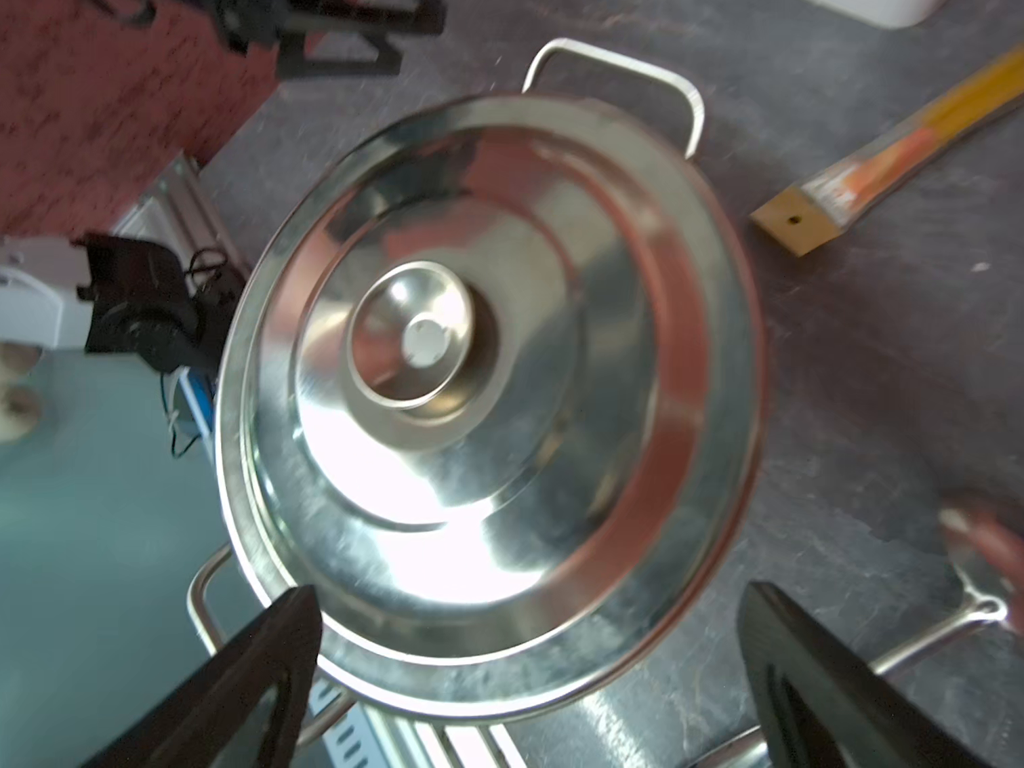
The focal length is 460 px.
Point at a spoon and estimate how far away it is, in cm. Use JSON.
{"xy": [1016, 579], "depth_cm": 23.6}
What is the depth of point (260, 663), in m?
0.08
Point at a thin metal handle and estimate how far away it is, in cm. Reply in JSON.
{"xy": [343, 701], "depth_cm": 19.0}
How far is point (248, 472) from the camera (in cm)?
22.0
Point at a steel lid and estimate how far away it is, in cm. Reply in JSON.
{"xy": [492, 379], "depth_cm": 18.2}
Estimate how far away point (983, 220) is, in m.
0.30
